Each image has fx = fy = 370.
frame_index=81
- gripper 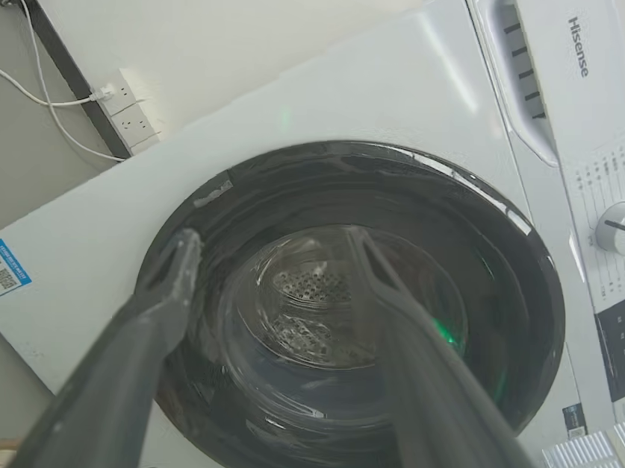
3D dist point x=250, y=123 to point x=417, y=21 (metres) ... 0.188
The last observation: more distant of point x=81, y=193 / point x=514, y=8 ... point x=81, y=193
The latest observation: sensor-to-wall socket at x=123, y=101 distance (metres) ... 0.968
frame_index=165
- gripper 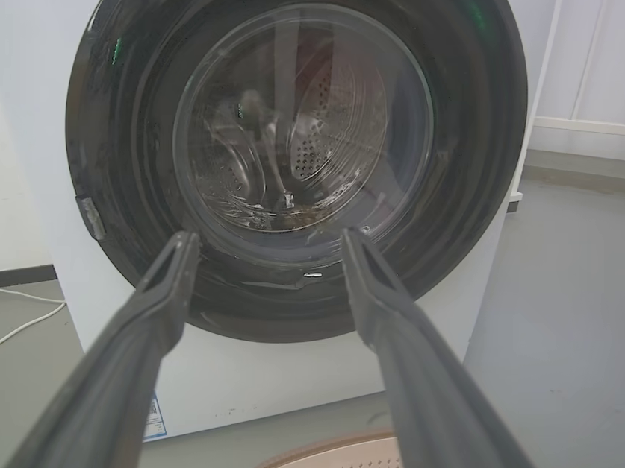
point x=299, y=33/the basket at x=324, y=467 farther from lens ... basket at x=324, y=467
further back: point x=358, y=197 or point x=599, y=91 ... point x=599, y=91
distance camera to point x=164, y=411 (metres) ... 0.572
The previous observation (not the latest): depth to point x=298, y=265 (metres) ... 0.481
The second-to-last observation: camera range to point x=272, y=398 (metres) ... 0.522
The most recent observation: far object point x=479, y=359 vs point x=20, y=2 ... point x=479, y=359
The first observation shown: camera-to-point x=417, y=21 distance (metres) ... 0.342
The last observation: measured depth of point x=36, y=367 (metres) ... 0.768
